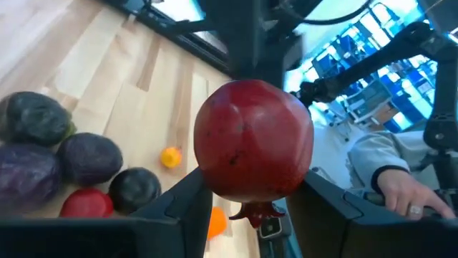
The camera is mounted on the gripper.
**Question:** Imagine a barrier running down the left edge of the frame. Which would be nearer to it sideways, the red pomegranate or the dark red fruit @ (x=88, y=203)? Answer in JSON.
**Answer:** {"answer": "the dark red fruit"}

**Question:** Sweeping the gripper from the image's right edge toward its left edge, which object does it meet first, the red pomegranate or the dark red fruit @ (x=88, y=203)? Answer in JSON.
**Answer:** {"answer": "the red pomegranate"}

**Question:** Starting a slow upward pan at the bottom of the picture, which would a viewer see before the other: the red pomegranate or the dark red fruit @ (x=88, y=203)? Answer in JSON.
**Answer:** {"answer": "the dark red fruit"}

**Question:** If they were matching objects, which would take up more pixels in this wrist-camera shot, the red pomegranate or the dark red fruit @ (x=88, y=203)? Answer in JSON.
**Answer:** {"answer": "the red pomegranate"}

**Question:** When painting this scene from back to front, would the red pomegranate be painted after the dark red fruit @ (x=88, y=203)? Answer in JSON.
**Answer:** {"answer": "yes"}

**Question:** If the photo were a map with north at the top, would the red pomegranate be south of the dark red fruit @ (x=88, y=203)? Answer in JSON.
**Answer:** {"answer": "no"}

